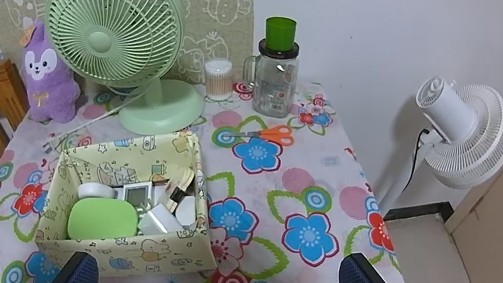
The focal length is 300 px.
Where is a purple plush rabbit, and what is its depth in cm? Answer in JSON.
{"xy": [47, 72], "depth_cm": 51.1}
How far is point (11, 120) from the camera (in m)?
0.63
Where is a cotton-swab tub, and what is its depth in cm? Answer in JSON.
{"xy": [218, 79], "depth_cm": 57.0}
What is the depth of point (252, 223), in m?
0.41
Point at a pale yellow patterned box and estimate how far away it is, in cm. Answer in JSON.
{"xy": [132, 252], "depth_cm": 29.8}
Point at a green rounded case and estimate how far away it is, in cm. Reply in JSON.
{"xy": [102, 218], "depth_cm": 35.9}
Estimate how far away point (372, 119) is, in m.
0.76
